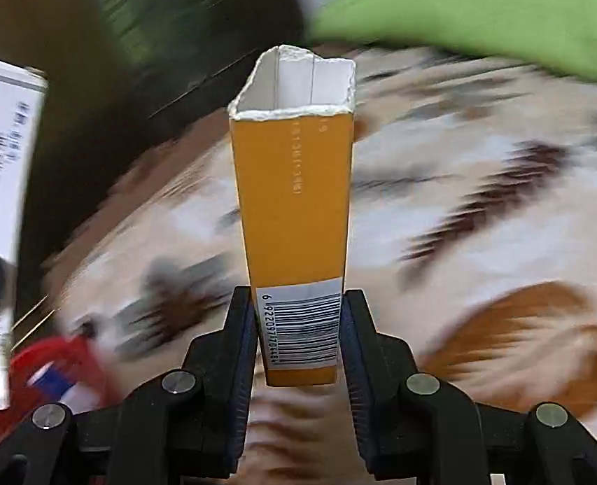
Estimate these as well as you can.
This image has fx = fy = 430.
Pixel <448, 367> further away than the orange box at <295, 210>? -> Yes
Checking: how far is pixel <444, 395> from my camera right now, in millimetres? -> About 79 mm
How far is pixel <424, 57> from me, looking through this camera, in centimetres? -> About 60.6 cm
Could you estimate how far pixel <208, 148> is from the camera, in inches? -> About 24.3 in
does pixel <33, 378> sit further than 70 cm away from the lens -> No
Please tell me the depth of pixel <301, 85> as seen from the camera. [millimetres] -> About 94 mm
